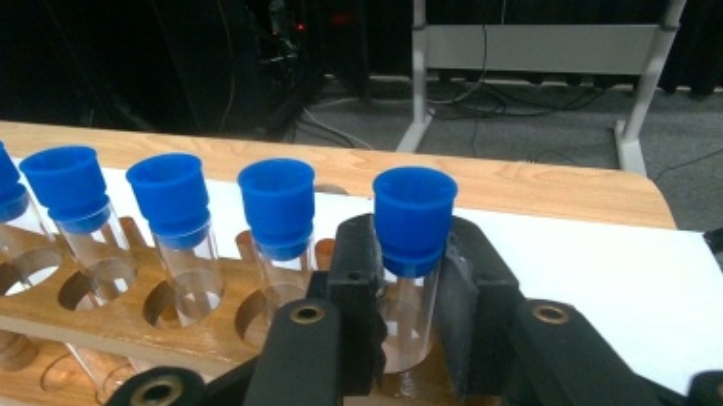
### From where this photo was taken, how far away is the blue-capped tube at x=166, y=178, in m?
0.099 meters

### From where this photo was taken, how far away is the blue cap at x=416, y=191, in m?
0.076 meters

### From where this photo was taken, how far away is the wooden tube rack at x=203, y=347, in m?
0.105 meters

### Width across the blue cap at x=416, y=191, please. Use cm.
1.3 centimeters

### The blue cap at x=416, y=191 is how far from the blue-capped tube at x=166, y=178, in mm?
62 millimeters

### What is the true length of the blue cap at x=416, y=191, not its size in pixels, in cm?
2.0 centimeters

